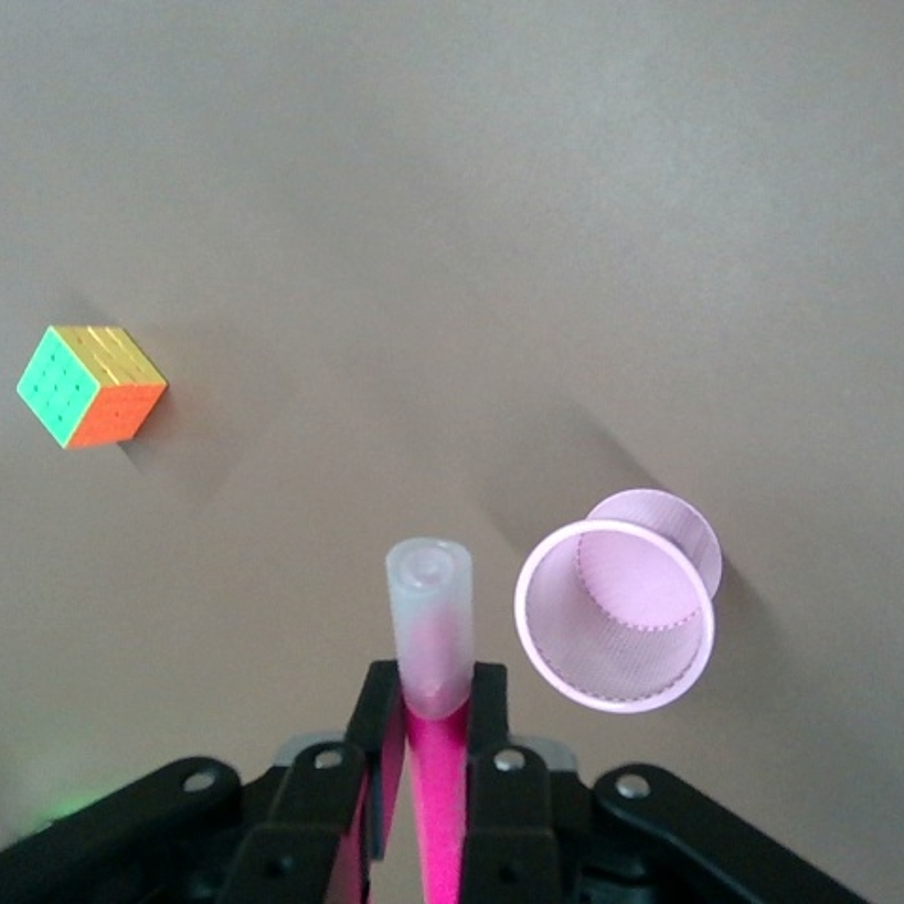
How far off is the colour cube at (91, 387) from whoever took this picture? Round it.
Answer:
48 cm.
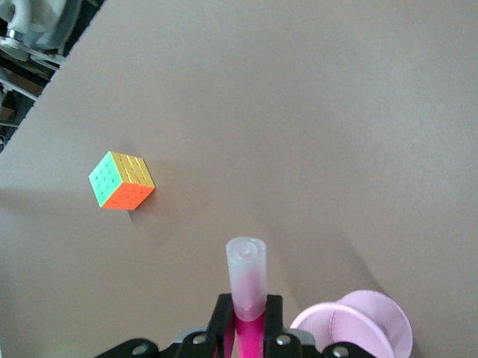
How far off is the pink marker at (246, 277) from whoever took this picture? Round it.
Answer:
14 cm.
